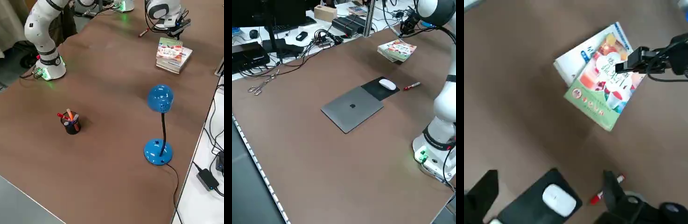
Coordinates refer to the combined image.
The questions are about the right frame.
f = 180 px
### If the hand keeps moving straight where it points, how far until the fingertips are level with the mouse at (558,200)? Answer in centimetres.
33.9

